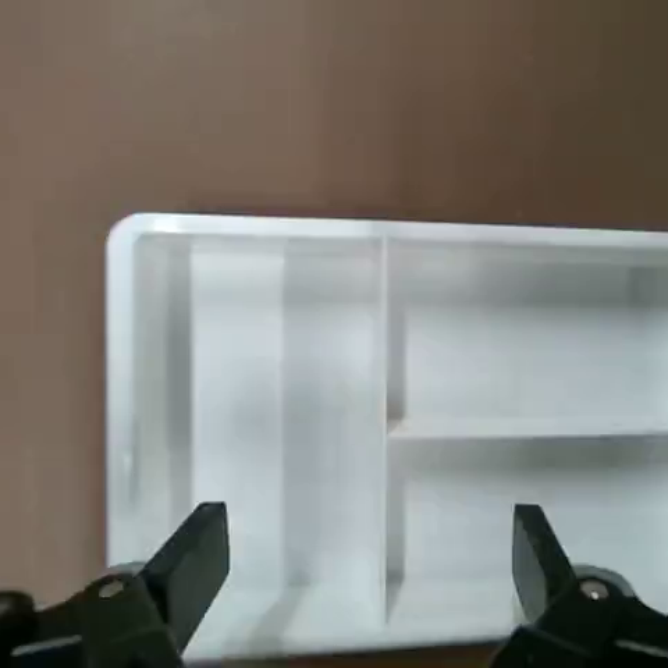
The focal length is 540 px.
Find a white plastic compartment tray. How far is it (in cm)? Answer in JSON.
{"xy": [373, 383], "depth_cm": 21.4}
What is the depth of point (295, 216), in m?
0.211
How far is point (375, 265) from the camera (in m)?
0.210
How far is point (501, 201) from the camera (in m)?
0.222
